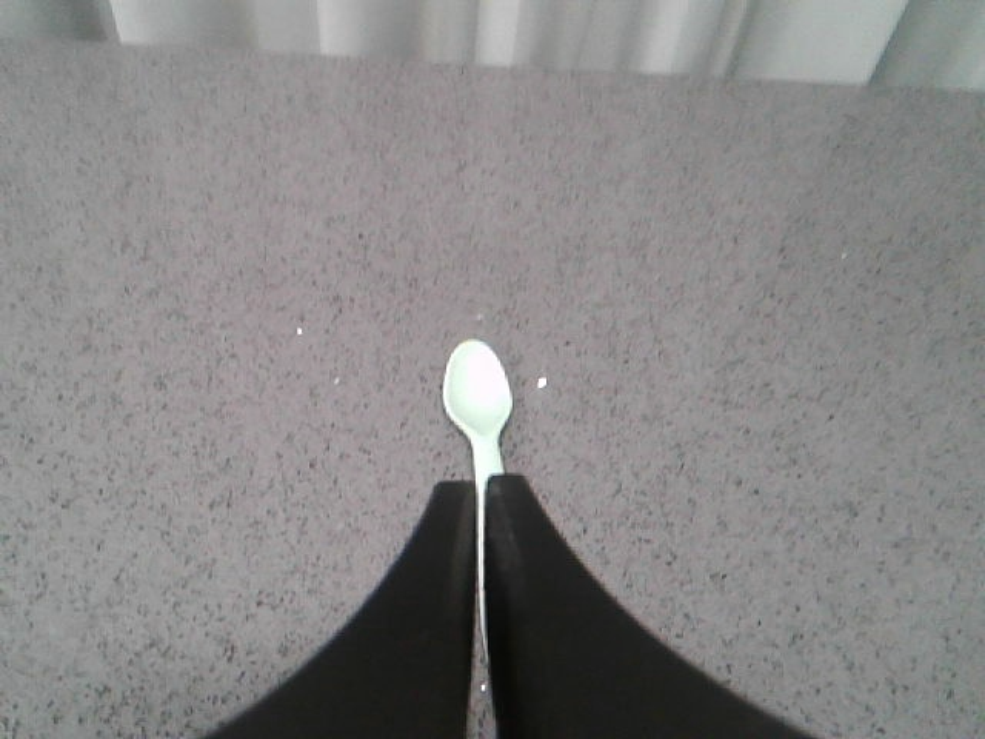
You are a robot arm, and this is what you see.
my fingertips and the spoon at <477, 396>, less than 10 centimeters apart? Yes or no?
no

